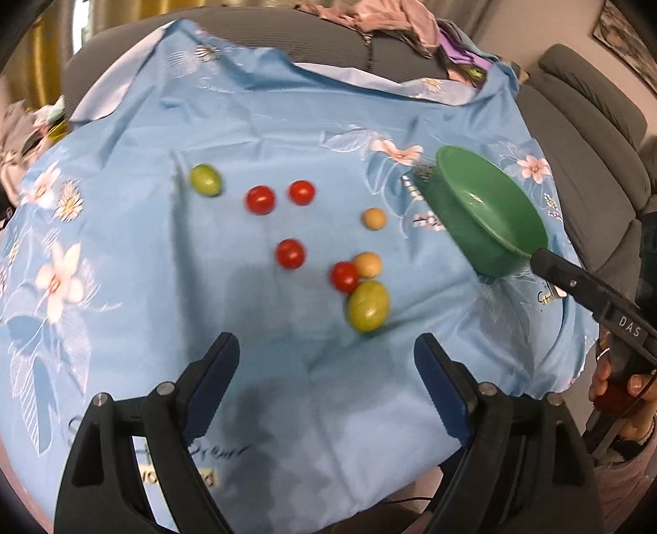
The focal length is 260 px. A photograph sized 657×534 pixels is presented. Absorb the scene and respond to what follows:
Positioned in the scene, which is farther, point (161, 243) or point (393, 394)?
point (161, 243)

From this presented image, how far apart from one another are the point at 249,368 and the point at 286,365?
1.12 inches

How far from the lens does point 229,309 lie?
200mm

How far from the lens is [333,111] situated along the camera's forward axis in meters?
0.438

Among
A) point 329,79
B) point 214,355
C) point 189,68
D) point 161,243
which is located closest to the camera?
point 214,355

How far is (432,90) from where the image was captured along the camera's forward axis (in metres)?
0.532

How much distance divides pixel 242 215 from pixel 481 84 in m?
0.795

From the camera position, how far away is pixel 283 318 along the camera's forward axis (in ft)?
0.690

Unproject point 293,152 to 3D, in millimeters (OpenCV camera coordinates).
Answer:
(-47, -152, 316)

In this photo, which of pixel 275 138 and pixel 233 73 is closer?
pixel 275 138

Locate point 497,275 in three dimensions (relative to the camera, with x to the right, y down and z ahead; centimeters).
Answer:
(21.7, 1.1, 27.9)

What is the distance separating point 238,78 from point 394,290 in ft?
1.697

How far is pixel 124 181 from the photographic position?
8.47 inches

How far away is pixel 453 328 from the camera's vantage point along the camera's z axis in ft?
0.755

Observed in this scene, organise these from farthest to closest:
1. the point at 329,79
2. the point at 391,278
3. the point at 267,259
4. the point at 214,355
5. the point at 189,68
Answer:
the point at 329,79
the point at 189,68
the point at 391,278
the point at 267,259
the point at 214,355

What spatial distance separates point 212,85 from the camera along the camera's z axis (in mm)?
400

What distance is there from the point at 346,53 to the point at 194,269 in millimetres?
615

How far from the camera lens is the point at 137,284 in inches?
7.24

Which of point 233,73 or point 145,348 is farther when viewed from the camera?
point 233,73

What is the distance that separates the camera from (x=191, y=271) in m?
0.201

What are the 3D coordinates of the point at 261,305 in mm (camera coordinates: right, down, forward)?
(-57, 32, 211)

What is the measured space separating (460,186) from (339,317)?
0.309 meters

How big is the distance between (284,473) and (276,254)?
180mm
